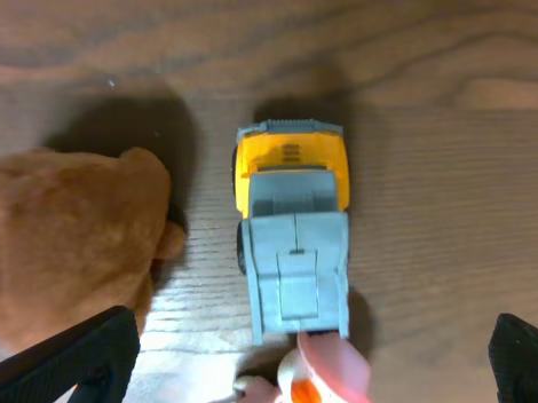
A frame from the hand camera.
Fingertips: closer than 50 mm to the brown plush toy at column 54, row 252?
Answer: no
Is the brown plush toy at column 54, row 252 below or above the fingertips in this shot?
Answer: above
